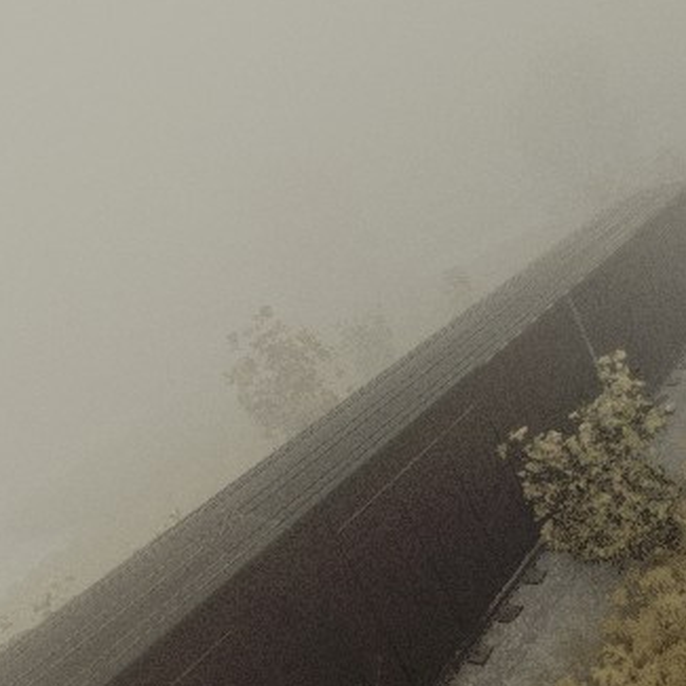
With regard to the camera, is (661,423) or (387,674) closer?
(387,674)

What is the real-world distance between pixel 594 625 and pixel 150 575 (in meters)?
7.81

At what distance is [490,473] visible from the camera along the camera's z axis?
499 inches

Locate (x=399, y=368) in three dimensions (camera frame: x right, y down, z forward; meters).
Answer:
(1.31, 0.50, 14.47)

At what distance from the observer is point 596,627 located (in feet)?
40.2

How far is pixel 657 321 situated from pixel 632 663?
946cm

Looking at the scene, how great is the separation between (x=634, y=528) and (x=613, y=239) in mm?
8174

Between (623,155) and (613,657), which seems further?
(623,155)

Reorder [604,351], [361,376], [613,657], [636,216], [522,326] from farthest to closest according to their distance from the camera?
[361,376] > [636,216] > [604,351] > [522,326] > [613,657]

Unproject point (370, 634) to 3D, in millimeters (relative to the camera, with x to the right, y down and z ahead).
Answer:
(514, 4351, 10627)

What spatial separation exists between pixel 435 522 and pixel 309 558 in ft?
8.36

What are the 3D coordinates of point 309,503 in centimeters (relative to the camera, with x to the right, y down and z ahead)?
(-40, 233, 1042)

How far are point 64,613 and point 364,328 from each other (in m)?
28.0

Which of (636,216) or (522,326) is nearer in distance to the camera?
(522,326)

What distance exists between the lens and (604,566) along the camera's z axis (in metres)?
13.5

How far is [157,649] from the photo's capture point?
8802 millimetres

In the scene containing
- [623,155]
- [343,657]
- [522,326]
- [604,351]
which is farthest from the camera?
[623,155]

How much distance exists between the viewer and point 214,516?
444 inches

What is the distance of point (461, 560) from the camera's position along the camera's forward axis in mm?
11922
